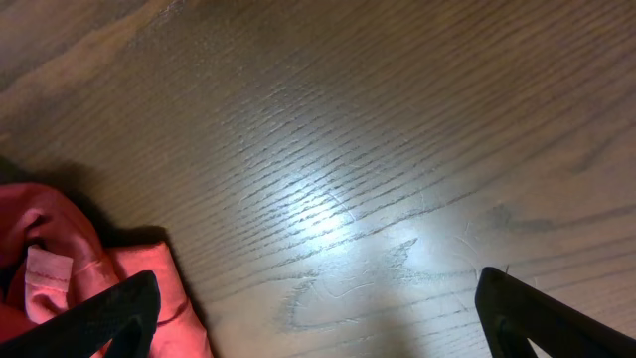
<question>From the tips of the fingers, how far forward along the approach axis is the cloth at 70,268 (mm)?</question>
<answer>82mm</answer>
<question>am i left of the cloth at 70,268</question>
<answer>no</answer>
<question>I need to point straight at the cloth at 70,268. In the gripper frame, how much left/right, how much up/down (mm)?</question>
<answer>left 151mm / down 61mm</answer>
